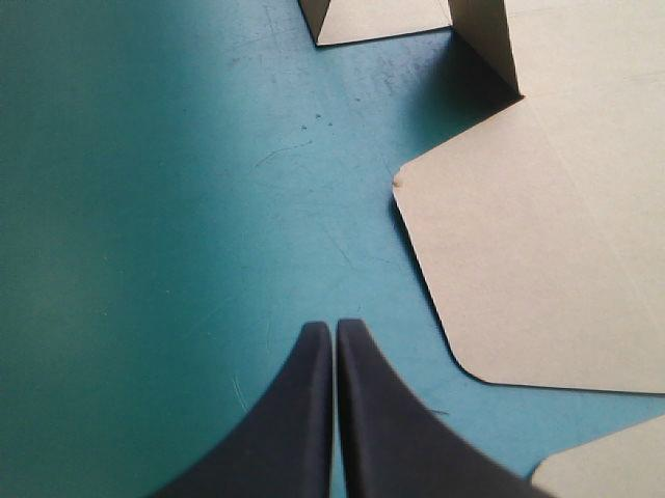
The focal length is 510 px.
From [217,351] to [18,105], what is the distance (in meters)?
0.221

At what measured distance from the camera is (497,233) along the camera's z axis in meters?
0.285

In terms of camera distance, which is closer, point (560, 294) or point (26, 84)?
point (560, 294)

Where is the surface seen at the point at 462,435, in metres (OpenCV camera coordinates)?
(0.058, 0.092, 0.224)

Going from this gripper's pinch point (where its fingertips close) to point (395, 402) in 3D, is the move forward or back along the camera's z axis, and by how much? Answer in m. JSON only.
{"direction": "back", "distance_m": 0.039}

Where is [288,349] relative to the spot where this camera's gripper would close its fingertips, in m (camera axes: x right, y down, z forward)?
(-0.021, 0.029, 0.124)

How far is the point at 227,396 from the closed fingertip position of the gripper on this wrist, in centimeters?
12.9

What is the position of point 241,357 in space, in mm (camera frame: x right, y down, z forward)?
(-41, 63, 242)

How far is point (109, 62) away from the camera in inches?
14.20

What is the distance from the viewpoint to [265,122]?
0.330m

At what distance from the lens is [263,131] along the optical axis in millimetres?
326

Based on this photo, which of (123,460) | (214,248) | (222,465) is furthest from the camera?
(214,248)

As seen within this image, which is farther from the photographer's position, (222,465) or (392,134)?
(392,134)

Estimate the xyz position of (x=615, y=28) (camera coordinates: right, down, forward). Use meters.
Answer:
(0.219, -0.149, 0.396)

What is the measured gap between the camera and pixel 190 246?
27.6cm

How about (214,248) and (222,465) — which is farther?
(214,248)

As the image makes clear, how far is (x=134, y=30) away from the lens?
0.382 metres

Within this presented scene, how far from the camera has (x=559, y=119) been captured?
0.338m

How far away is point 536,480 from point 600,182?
0.178m

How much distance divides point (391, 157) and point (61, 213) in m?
0.192

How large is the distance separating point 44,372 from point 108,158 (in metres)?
0.131

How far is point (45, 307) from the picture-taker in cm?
25.5

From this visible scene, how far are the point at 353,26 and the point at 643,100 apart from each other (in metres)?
0.208

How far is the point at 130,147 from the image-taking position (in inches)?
12.44

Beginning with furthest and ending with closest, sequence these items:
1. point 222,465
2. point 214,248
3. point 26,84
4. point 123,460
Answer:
point 26,84 → point 214,248 → point 123,460 → point 222,465

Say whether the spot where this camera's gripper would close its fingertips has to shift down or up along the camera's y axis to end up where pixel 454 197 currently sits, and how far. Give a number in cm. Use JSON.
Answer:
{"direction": "up", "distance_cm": 4.6}

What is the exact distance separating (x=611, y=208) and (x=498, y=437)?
15.3cm
